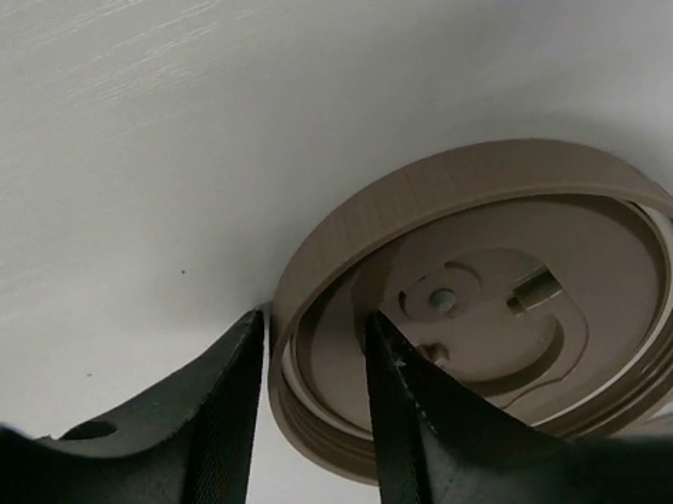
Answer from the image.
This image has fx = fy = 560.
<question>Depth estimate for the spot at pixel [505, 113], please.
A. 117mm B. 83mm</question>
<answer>A.</answer>
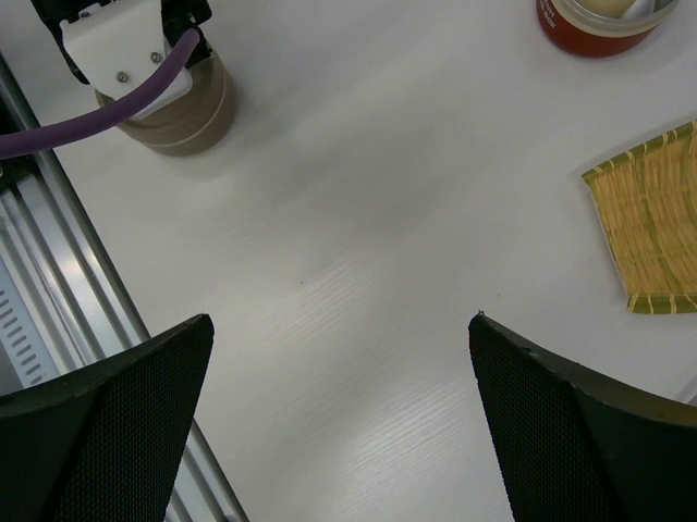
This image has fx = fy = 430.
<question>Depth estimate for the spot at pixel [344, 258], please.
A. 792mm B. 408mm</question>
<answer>B.</answer>
